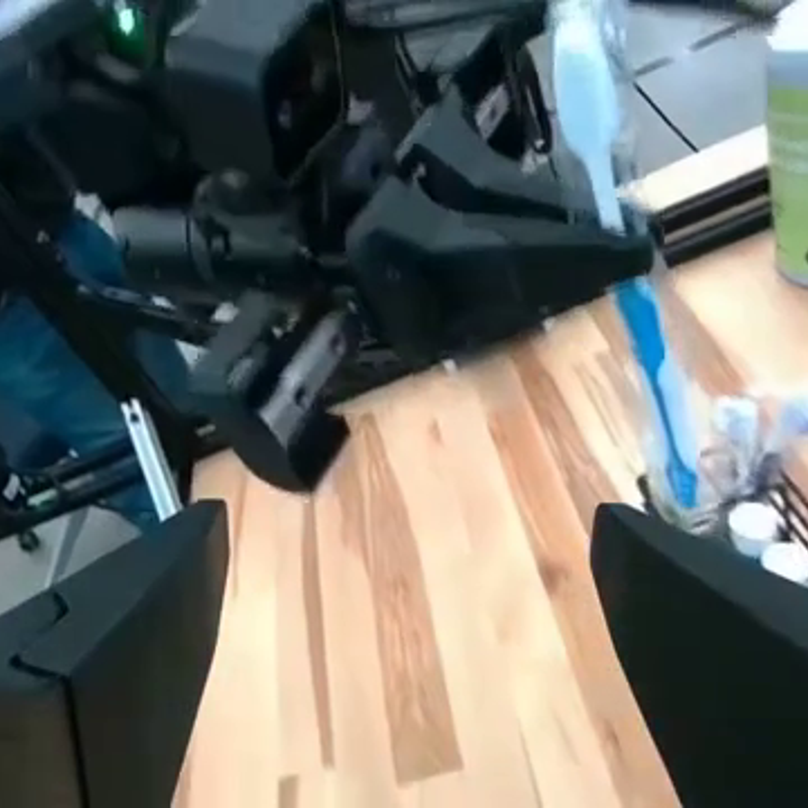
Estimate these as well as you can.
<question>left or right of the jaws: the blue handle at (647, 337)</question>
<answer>right</answer>
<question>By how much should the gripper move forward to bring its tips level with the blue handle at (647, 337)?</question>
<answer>12.1 centimetres</answer>
